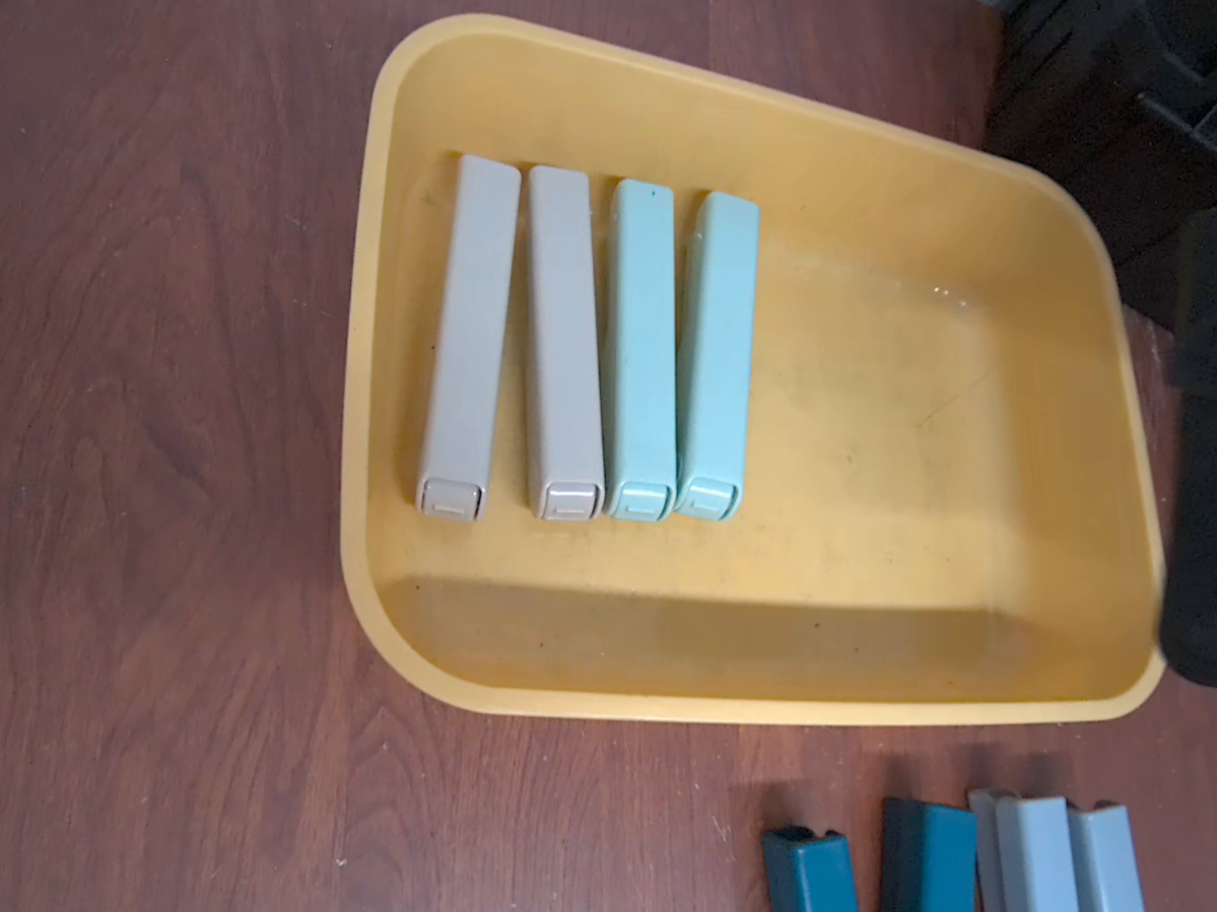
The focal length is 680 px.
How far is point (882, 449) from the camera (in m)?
0.36
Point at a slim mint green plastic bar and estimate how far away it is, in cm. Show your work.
Pixel: (718, 328)
Edge pixels: (704, 518), (724, 193)
Apparent span = sqrt((724 - 704)^2 + (518 - 193)^2) = 326 px
Actual span ≈ 14.6 cm
Distance from the camera = focal length * actual span / apparent span = 680 * 14.6 / 326 = 30.5 cm
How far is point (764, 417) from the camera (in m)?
0.34
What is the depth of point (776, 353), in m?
0.35
